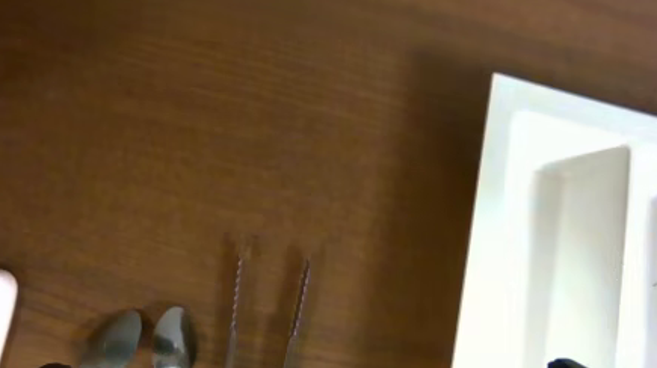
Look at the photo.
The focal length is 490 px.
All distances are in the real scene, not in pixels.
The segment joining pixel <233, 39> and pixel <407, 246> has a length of 17.9 centimetres.
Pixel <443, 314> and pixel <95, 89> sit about 26.2 centimetres from each other.
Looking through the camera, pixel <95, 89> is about 31.1 centimetres away.
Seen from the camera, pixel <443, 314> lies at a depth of 30.4 centimetres.
